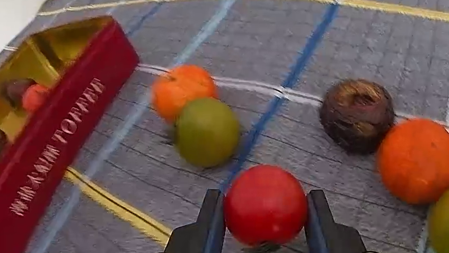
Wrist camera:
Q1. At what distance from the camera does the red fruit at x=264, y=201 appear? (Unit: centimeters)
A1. 10.2cm

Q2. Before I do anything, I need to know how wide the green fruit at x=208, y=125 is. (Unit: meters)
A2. 0.033m

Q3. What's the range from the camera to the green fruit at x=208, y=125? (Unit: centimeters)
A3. 15.9cm

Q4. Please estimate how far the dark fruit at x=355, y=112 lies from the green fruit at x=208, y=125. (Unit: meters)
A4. 0.071m

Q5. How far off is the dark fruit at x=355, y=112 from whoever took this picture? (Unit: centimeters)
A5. 14.8cm

